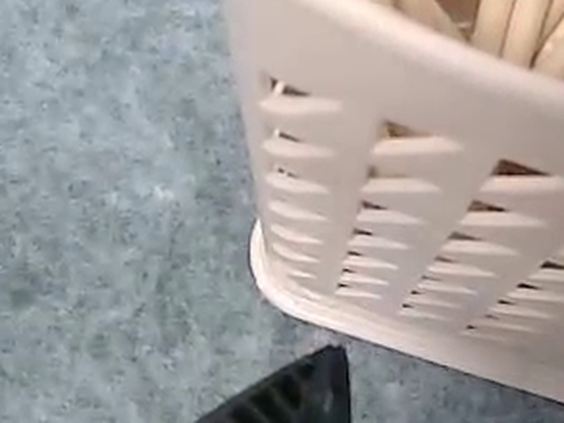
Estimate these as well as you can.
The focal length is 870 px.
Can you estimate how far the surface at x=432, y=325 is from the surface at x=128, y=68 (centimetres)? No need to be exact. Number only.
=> 11
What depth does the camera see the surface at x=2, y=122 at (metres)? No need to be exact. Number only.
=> 0.25
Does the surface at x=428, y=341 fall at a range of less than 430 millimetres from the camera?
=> yes
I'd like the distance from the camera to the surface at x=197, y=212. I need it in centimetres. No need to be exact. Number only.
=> 24
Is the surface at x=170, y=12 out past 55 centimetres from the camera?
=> no
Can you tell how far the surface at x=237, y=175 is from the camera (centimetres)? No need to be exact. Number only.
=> 24
